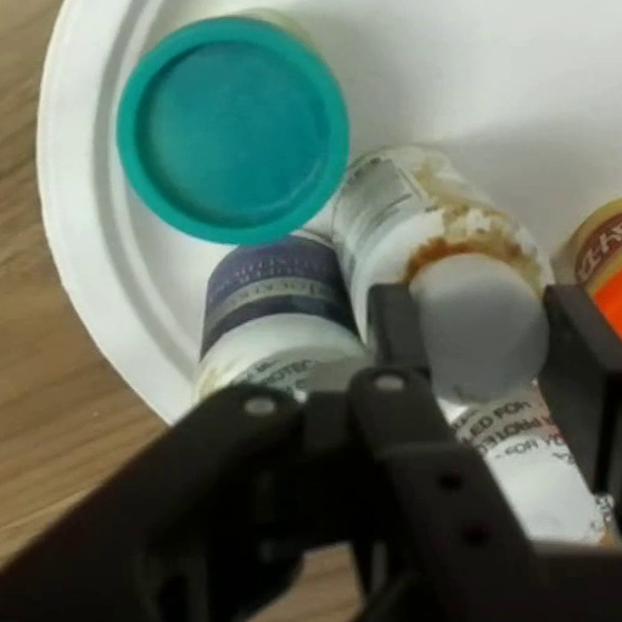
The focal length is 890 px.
the lid at (231, 123) width (real):
50mm
depth reading for the lid at (231, 123):
198mm
